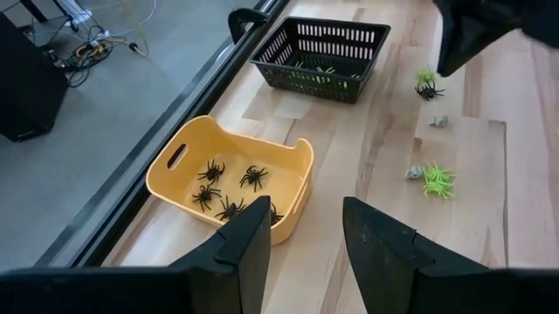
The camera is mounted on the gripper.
1. Tell me the horizontal and vertical moves to align the end effector with the black basket at column 315, row 57. Give it in millimeters.
right by 40, up by 56
2. how far is the hand from the orange tray at column 203, row 144 at the finger tips
Give it in millimeters. Just the number.
245
3. Forward distance along the approach axis, fingertips to the black basket at column 315, row 57, in millimeters? Just the number.
359
